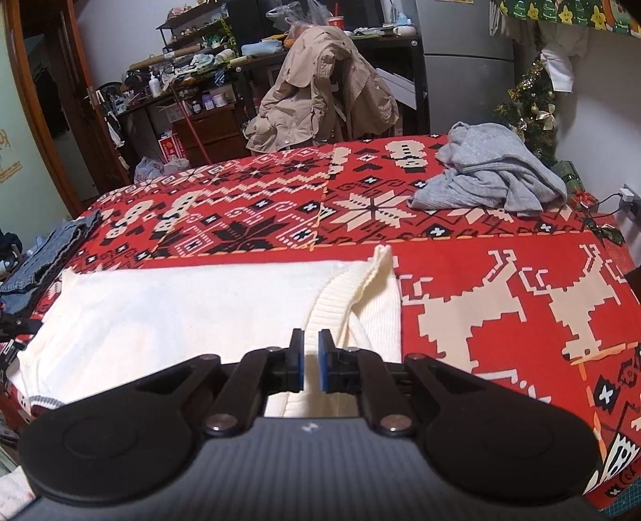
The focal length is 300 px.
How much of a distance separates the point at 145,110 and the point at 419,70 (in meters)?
2.156

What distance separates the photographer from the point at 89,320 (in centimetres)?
25.4

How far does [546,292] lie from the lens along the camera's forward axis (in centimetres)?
18.3

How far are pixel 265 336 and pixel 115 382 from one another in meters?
0.136

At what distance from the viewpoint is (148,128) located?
2117 mm

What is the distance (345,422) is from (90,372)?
25.9cm

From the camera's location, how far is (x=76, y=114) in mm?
1908

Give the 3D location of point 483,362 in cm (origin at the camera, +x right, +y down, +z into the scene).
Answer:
(11.3, 6.4, 16.1)

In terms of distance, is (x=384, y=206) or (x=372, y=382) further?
(x=384, y=206)

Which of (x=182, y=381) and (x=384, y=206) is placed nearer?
(x=182, y=381)

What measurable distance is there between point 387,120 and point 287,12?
33.90 inches

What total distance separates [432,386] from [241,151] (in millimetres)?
1918

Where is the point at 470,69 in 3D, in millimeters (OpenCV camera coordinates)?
(788, -945, 1065)

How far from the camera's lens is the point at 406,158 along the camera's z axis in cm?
41.9

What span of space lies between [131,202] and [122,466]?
63.4cm

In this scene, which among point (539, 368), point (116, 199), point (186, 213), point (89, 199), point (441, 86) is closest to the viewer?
point (539, 368)

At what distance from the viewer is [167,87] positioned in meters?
1.549

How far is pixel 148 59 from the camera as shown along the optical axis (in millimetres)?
1554

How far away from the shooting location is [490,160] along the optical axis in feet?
0.901

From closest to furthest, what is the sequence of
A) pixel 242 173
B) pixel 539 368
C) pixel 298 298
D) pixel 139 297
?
1. pixel 539 368
2. pixel 298 298
3. pixel 139 297
4. pixel 242 173

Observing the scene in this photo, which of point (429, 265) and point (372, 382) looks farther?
point (429, 265)

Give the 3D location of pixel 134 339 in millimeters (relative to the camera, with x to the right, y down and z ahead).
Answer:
(-153, 67, 223)

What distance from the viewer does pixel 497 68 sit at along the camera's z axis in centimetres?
100.8
